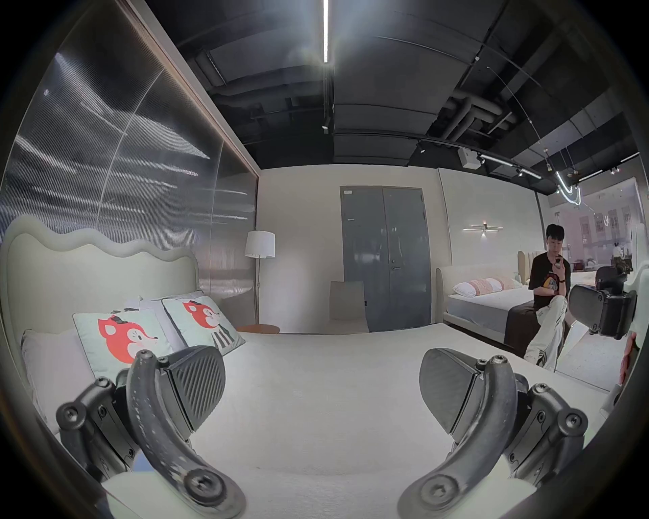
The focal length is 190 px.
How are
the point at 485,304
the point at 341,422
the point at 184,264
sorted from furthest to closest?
the point at 485,304, the point at 184,264, the point at 341,422

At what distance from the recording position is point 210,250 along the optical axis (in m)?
1.69

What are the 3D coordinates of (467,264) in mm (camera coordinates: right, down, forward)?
(2507, 91, 2777)

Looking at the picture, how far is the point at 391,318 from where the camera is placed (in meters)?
2.80

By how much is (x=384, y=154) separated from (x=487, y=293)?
2.69 metres

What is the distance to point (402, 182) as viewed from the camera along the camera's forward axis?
2948 millimetres

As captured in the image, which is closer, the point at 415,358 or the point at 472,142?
the point at 415,358

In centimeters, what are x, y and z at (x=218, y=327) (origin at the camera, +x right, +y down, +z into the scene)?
(-60.2, 38.5, 93.7)

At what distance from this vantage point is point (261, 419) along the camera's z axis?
1.406 feet

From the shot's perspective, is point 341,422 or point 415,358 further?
point 415,358

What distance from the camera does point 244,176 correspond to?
2.51m

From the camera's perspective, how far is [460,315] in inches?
83.58

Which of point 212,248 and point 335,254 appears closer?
point 212,248

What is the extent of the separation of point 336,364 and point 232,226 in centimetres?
203.9

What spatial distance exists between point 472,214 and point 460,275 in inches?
49.96

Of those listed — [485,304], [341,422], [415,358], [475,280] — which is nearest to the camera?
[341,422]

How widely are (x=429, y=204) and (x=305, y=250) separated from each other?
2.23m

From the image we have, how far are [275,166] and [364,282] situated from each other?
2474 mm

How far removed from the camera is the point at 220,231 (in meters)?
1.90

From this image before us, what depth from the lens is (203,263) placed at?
1.55 m

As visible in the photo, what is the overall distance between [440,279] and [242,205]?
3182 millimetres

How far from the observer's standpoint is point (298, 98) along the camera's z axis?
2.36 meters

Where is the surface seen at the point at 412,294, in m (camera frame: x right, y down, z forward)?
(1.384, 0.565, 2.817)
